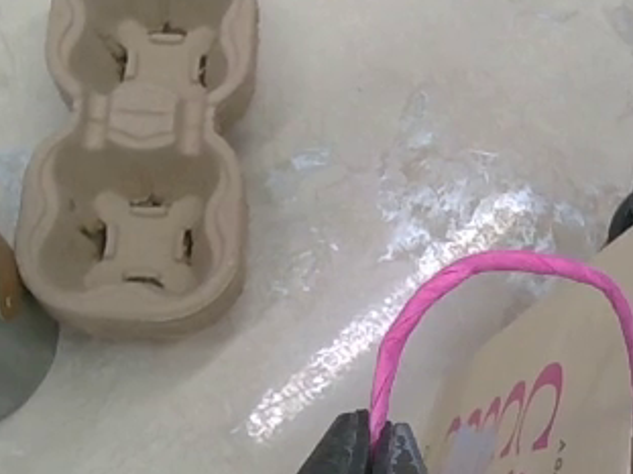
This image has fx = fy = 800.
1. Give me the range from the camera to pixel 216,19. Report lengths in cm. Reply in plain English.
Relative to the camera, pixel 216,19 sits at a depth of 47.2 cm.
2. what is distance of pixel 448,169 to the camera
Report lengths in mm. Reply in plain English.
In this image, the depth of pixel 448,169 is roughly 494 mm.
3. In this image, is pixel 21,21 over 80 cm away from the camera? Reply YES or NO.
NO
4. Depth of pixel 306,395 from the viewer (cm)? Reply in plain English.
Measured from the camera, pixel 306,395 is 44.3 cm away.
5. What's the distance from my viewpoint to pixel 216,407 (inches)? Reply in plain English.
From where the picture was taken, pixel 216,407 is about 17.3 in away.
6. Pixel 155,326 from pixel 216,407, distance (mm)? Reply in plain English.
The segment joining pixel 155,326 and pixel 216,407 has a length of 77 mm.
